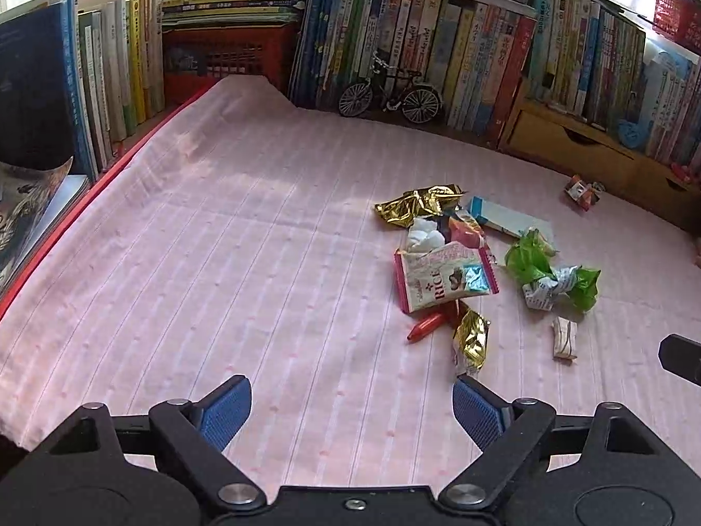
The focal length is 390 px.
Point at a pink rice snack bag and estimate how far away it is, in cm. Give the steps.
Position in the image: (443, 279)
Opposite edges: (397, 283), (489, 260)
Apparent span = sqrt((489 - 397)**2 + (283 - 260)**2) = 95 px
True span ~ 8.9 cm
Depth = focal length * true span / apparent span = 390 * 8.9 / 95 = 36.5 cm
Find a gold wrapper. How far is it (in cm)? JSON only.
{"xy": [471, 342], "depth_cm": 30.9}
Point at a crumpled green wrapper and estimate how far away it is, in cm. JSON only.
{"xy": [550, 274], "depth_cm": 37.0}
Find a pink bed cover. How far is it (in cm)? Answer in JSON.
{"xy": [233, 272], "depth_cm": 35.6}
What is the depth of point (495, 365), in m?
0.330
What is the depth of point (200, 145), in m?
0.468
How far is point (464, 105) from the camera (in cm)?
60.2
